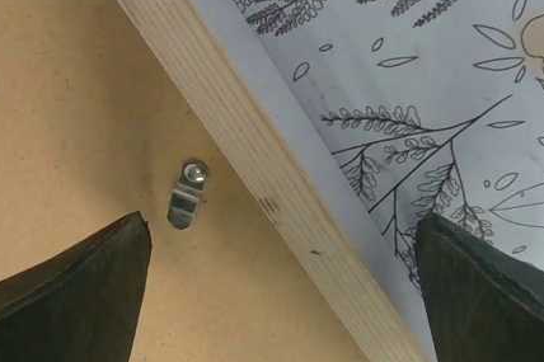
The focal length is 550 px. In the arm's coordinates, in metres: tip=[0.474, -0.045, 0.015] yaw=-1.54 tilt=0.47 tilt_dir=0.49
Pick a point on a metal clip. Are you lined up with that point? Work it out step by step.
Metal clip: at (186, 197)
Where the gripper would land: (280, 223)
Offset right in the picture ≈ -0.028 m
Offset up in the picture ≈ 0.005 m
Picture right, in the arm's axes = (cos(yaw), sin(yaw)) = (cos(-1.54), sin(-1.54)) = (0.031, -1.000)
Picture up, in the arm's axes = (-sin(yaw), cos(yaw)) = (1.000, 0.031)
Move = offset right * picture right + offset up * picture up = -0.028 * (0.031, -1.000) + 0.005 * (1.000, 0.031) = (0.004, 0.028) m
Target = tip + move = (0.474, -0.045) + (0.004, 0.028) = (0.478, -0.017) m
Length of the move = sqrt(0.004^2 + 0.028^2) = 0.028 m
Lined up (within 0.02 m)? 0.028 >= 0.02, so no
